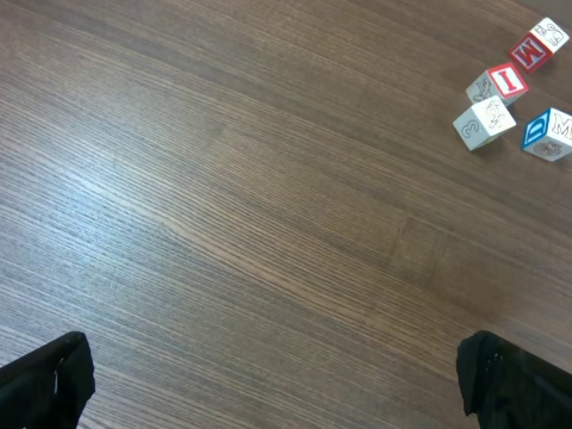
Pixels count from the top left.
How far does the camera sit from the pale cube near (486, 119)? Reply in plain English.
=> It's about 31.6 centimetres away.
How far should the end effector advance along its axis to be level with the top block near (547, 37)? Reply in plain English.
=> Still 32.1 centimetres.
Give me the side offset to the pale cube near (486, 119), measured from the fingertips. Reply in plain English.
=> For the pale cube near (486, 119): 16.9 centimetres to the right.
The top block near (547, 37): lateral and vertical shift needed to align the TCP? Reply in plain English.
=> Shift 24.6 centimetres to the right and 6.4 centimetres up.
